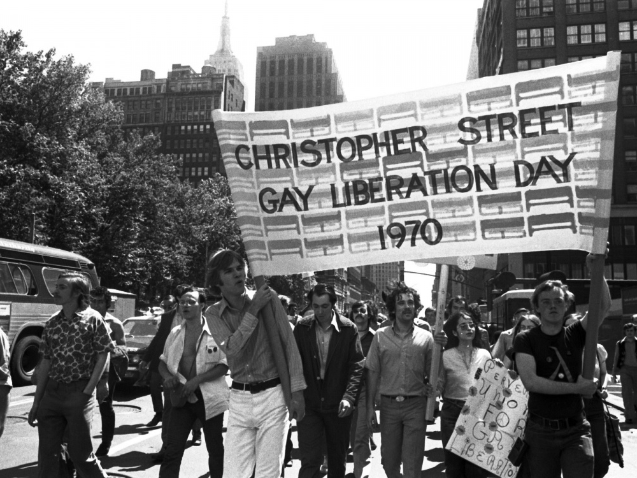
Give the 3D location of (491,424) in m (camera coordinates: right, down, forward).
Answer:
(1.28, 1.37, 4.95)

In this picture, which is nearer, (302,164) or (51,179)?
(302,164)

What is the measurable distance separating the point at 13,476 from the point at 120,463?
3.64 feet

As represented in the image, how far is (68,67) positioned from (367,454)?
31.8m

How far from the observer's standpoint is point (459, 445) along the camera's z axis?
5.10m

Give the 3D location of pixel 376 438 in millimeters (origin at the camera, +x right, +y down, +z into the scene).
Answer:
(857, 2958, 9936)

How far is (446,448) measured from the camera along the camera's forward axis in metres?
5.30

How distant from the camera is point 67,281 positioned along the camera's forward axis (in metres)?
5.17

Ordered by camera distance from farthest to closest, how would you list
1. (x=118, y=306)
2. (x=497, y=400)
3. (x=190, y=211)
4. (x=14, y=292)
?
(x=190, y=211)
(x=118, y=306)
(x=14, y=292)
(x=497, y=400)

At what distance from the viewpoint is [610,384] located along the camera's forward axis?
64.4 ft

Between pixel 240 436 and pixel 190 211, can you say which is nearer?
pixel 240 436

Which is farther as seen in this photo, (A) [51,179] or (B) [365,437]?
(A) [51,179]

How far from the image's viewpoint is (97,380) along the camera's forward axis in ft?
16.5

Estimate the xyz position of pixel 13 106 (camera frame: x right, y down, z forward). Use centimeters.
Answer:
(-1405, -611, 3066)

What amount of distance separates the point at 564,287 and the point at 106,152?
3967 cm

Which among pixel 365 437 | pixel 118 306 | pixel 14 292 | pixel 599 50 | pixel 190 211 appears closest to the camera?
pixel 365 437

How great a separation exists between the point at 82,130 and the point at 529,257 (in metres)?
42.2

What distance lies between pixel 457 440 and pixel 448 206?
6.03 feet

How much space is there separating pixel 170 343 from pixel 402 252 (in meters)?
2.51

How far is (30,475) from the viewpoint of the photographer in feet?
22.6

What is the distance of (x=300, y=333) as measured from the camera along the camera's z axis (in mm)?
5741

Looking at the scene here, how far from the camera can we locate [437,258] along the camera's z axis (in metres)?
4.91

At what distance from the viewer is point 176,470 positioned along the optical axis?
5266mm
